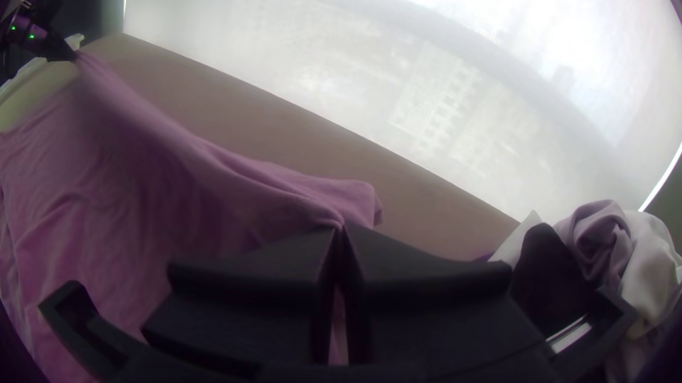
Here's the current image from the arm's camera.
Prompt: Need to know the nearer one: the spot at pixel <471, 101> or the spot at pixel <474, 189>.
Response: spot at pixel <471, 101>

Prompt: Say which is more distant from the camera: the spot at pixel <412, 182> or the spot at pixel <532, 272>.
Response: spot at pixel <412, 182>

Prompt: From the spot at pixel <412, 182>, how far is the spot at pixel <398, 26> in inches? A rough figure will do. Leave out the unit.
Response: 10

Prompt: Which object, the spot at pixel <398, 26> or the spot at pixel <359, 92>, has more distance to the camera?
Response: spot at pixel <359, 92>

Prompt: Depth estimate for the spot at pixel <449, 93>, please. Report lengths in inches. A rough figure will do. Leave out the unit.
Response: 14

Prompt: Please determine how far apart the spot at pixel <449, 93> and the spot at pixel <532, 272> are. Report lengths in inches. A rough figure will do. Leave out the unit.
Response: 13

